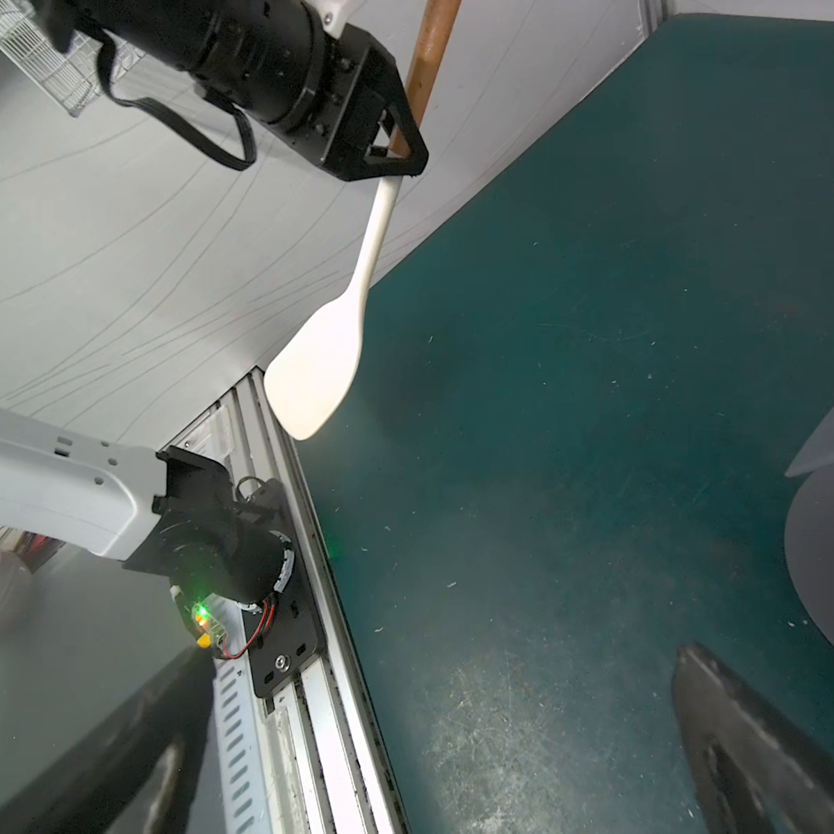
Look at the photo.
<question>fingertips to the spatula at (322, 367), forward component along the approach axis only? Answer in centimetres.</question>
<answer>~29.5 cm</answer>
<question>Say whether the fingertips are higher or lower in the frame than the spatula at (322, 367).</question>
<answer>lower</answer>
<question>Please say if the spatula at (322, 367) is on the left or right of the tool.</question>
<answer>left</answer>
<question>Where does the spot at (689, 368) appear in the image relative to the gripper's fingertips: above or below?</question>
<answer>above</answer>
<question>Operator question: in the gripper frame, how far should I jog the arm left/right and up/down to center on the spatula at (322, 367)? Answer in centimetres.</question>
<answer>left: 9.6 cm; down: 5.7 cm</answer>
